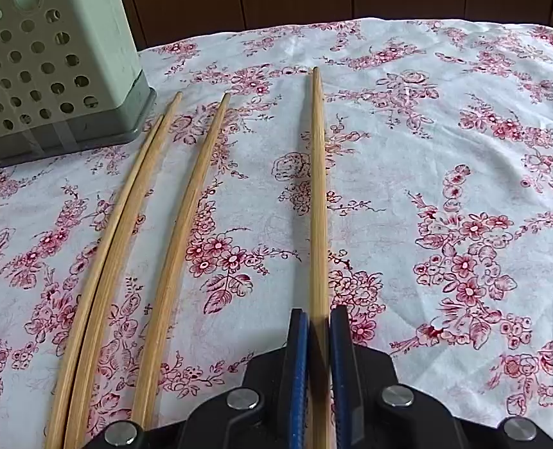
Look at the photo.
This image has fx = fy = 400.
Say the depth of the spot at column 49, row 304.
Approx. 15.3 cm.
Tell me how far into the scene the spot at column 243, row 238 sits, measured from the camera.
Approx. 16.1 cm.
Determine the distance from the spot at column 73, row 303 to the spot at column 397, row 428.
Approx. 13.8 cm.
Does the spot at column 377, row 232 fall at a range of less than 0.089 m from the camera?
No.
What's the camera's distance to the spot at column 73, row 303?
Approx. 15.1 cm.
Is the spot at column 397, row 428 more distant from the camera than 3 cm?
Yes.
